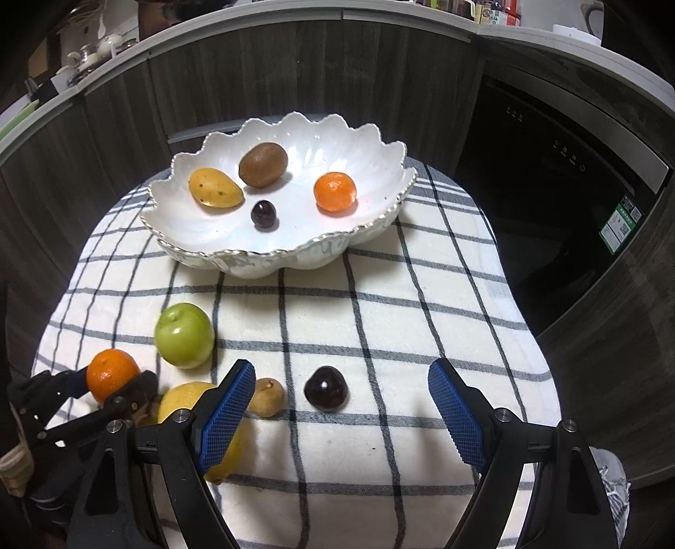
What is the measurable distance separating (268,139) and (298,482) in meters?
0.396

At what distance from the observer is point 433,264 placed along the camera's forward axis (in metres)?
0.247

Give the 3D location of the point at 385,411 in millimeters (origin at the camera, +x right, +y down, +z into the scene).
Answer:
(31, 84, 166)

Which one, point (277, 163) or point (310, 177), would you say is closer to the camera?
point (277, 163)

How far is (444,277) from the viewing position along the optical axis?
9.33 inches

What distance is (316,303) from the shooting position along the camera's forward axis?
0.218 m

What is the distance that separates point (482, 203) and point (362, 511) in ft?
2.422

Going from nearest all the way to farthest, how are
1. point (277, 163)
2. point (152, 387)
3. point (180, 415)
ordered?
point (180, 415)
point (152, 387)
point (277, 163)

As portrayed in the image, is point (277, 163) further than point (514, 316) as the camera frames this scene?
Yes

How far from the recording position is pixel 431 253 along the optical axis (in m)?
0.255

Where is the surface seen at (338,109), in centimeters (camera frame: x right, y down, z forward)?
(-0.7, -53.2, 62.7)

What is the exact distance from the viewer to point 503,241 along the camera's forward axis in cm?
83.3

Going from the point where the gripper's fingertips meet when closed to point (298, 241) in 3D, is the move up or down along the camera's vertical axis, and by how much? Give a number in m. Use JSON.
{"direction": "up", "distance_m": 0.084}

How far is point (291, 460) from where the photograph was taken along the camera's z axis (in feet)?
0.470

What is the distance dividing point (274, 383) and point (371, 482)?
93 mm

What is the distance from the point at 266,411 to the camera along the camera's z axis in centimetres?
15.0

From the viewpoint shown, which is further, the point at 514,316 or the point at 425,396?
the point at 514,316

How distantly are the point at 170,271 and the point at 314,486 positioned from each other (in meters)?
0.240

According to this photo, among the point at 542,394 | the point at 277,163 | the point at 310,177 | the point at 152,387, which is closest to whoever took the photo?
the point at 152,387

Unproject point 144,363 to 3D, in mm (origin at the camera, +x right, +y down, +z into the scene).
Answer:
(-172, 63, 172)

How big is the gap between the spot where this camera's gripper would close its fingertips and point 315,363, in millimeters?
63

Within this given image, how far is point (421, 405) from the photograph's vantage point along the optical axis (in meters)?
0.168

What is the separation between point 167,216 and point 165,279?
0.067 metres

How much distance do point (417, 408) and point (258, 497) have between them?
0.127m

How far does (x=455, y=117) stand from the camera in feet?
2.017

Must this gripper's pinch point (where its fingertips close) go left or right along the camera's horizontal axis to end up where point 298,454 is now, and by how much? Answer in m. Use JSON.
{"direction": "left", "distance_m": 0.029}

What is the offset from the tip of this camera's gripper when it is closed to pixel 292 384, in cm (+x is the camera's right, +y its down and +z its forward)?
(-3.6, 3.1, 4.7)
